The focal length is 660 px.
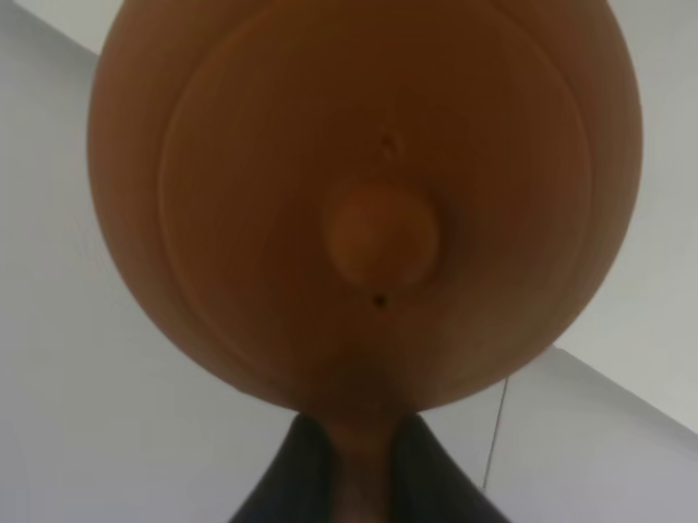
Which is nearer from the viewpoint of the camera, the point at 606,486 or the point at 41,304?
the point at 41,304

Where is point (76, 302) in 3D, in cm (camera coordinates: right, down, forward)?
(-12.5, 1.6, 30.0)

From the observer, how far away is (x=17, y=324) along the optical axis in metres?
0.29

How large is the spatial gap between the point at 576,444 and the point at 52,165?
1.056 feet

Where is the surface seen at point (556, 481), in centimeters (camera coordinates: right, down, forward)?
(12.0, 12.8, 39.8)

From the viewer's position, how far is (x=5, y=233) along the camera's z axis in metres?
0.28

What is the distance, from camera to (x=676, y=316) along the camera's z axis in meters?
0.32

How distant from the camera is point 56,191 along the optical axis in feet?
0.93

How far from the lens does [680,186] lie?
248 millimetres

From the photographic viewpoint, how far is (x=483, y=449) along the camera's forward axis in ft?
1.26

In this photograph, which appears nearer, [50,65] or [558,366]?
[50,65]

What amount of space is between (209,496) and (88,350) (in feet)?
0.32

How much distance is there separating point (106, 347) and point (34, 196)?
7.6cm

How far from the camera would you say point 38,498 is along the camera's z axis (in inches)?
12.03

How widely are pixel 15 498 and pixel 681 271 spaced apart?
0.31 m

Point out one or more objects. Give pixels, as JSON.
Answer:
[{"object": "brown teapot", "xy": [370, 195]}]

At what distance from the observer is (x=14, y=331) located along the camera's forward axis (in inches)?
11.42
